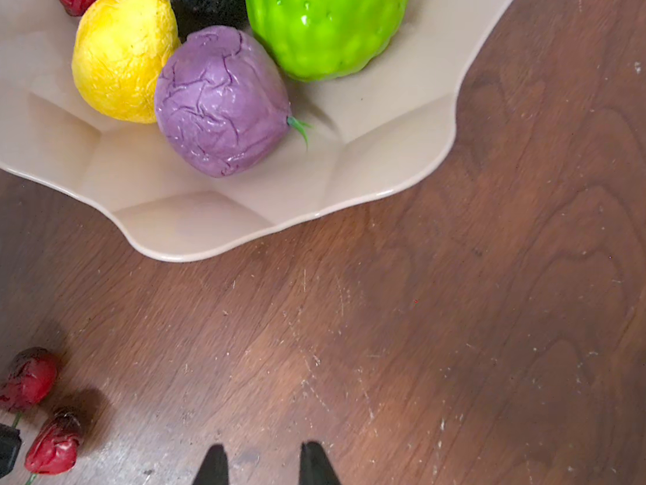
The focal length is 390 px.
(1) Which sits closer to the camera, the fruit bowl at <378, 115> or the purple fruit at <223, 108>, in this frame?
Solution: purple fruit
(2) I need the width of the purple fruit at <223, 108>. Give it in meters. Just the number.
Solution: 0.054
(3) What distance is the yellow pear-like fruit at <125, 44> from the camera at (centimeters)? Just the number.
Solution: 17.2
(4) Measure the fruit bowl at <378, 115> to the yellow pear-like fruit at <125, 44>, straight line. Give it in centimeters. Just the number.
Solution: 11.6
